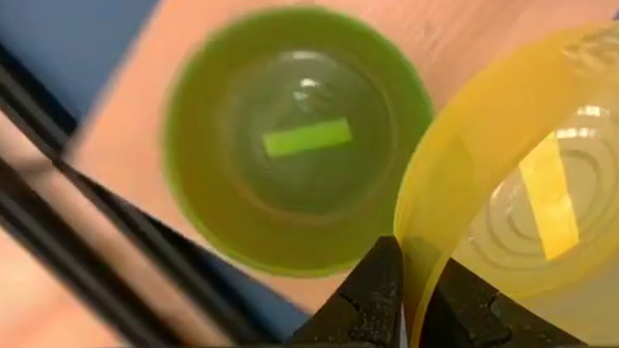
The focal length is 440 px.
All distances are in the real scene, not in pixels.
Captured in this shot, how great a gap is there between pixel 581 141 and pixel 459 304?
84 mm

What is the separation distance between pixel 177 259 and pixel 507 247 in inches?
7.89

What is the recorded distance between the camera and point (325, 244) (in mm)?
222

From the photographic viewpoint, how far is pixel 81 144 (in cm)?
24.4

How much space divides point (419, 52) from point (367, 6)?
3.5 centimetres

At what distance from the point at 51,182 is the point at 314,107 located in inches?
7.19

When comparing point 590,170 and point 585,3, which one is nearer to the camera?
point 590,170

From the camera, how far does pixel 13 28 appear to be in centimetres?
27.9

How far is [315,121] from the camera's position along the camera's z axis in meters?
0.225

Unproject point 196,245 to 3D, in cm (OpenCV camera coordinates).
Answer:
(-6.7, 4.3, 27.5)

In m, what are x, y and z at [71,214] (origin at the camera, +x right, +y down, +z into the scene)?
(-0.150, 0.026, 0.300)

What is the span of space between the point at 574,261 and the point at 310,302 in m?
0.155

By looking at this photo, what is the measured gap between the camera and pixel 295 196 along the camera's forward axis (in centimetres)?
23.4

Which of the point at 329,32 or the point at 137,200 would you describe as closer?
the point at 329,32

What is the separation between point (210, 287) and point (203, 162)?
0.096 metres

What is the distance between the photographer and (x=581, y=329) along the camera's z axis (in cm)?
13.3

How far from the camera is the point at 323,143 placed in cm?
22.8

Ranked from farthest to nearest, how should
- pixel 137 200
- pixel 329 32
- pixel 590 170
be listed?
pixel 137 200 > pixel 329 32 > pixel 590 170

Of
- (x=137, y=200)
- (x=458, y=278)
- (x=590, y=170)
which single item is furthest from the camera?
(x=137, y=200)

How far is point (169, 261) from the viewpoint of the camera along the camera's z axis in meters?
0.276

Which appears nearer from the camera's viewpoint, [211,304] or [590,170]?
[590,170]

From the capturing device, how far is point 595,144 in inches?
4.84

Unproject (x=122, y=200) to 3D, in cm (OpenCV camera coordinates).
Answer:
(-10.7, 1.6, 27.1)
